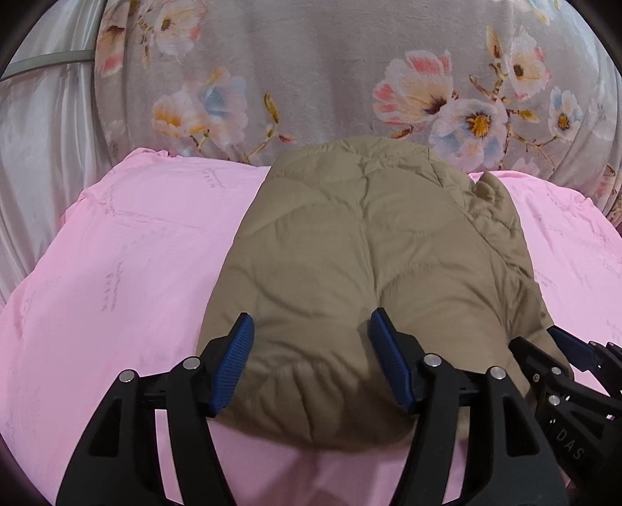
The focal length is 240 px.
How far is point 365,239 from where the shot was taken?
153mm

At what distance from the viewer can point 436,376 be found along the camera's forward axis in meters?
0.06

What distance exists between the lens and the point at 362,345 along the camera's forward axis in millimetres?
104

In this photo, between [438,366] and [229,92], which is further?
[229,92]

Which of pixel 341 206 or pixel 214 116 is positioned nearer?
pixel 341 206

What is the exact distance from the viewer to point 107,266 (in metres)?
0.24

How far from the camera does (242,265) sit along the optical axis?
0.479 feet

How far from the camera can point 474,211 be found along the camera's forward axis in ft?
0.56

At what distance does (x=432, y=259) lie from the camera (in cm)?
13.7

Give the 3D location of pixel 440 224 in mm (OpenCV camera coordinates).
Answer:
(96, -22, 159)

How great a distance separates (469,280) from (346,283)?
0.256 ft

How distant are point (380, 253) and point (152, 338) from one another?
0.650ft

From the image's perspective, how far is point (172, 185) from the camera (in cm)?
37.2

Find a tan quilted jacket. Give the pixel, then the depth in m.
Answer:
[361,241], 0.152 m

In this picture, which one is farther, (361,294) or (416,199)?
(416,199)

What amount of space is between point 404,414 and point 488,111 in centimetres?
59.1

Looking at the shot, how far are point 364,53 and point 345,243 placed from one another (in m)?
0.42

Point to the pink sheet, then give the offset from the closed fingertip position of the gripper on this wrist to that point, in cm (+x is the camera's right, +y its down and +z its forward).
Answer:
(116, 253), offset (-27.6, -3.4, 12.7)

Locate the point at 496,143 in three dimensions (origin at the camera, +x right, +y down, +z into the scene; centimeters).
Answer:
(44.7, -26.5, 40.1)
